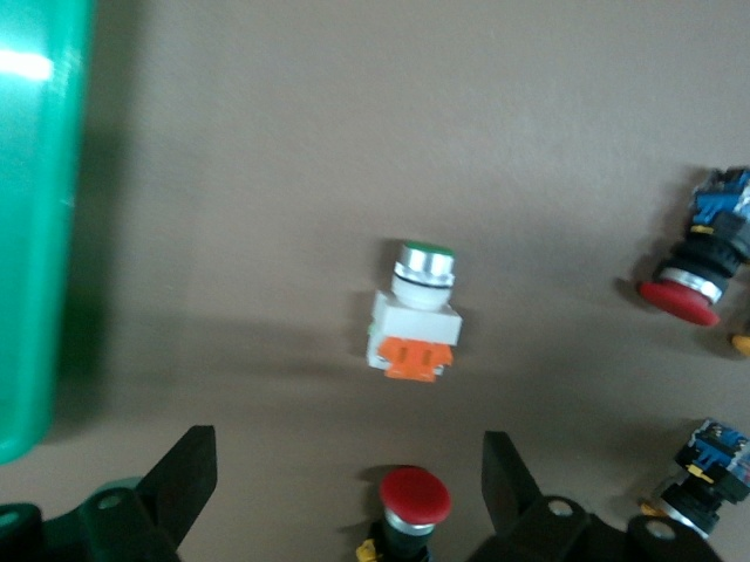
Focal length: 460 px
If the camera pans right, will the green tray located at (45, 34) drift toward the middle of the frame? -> no
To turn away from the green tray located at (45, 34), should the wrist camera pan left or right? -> right
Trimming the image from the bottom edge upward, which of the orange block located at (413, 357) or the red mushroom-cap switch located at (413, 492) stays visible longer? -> the orange block
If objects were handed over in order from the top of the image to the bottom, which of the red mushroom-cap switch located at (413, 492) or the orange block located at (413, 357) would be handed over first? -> the orange block
